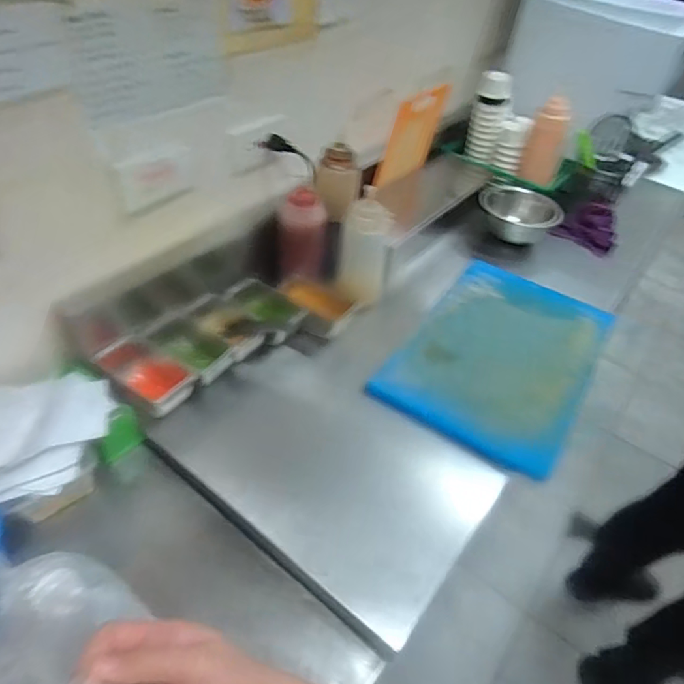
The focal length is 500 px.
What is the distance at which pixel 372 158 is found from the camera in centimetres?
103.9

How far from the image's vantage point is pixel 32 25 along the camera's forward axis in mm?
511

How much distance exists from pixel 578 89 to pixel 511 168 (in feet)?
0.732

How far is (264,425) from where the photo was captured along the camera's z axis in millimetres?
770

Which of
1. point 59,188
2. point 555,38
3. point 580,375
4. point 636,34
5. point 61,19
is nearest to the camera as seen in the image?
point 61,19

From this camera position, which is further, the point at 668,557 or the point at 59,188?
the point at 668,557

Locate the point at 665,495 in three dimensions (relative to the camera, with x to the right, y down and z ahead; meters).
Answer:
(0.786, 0.372, 1.216)

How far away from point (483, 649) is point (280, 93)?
139.6 centimetres

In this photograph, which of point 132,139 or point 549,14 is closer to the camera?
point 132,139

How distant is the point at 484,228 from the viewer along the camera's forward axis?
1.188 metres

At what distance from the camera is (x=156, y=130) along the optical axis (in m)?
0.682

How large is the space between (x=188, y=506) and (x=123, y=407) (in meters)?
0.165

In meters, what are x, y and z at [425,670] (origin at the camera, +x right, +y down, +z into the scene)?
(0.210, 0.831, 1.265)

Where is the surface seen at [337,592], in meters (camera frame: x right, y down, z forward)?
(-0.005, 0.300, 0.597)

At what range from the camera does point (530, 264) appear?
118.9 cm

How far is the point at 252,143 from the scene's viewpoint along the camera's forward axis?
82.4 centimetres

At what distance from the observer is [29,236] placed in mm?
613

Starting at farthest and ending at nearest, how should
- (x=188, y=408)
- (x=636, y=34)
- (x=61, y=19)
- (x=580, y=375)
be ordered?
(x=636, y=34) → (x=580, y=375) → (x=188, y=408) → (x=61, y=19)

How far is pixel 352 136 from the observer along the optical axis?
3.233 ft

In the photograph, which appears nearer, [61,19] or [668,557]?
[61,19]

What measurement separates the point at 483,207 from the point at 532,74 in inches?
15.75

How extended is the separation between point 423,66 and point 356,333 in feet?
2.196

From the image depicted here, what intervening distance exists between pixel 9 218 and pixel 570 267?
3.497ft
